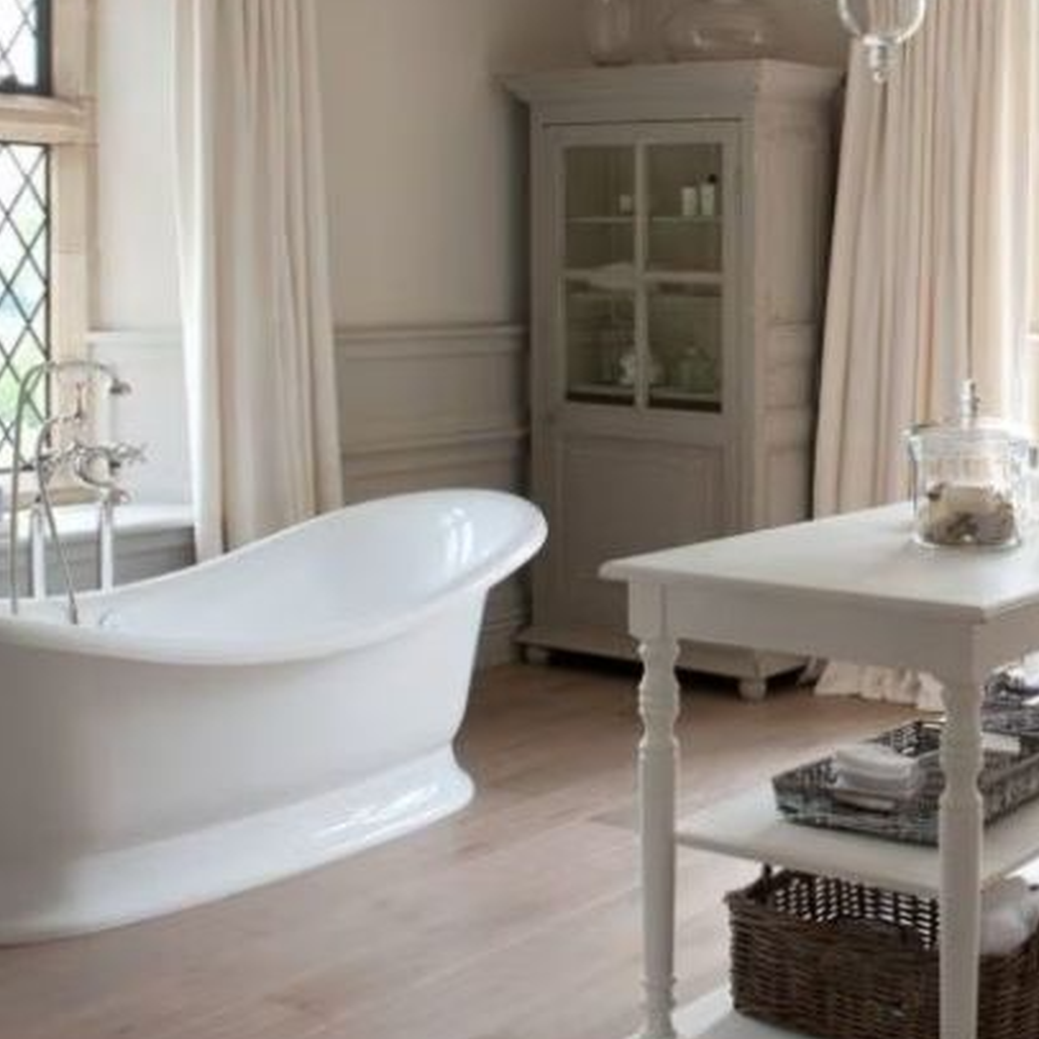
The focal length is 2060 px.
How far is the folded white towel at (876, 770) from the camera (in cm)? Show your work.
Opposite edges: (830, 762), (922, 776)
Real span ≈ 14.6 cm
Span in the image = √((922 - 830)² + (776 - 762)²) = 93 px
Distance from the camera = focal length × real span / span in the image = 2060 × 14.6 / 93 = 323.4 cm
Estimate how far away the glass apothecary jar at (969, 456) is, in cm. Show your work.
Opposite edges: (968, 383), (968, 550)
Real span ≈ 28.9 cm
Span in the image = 550 - 383 = 167 px
Distance from the camera = focal length × real span / span in the image = 2060 × 28.9 / 167 = 356.5 cm
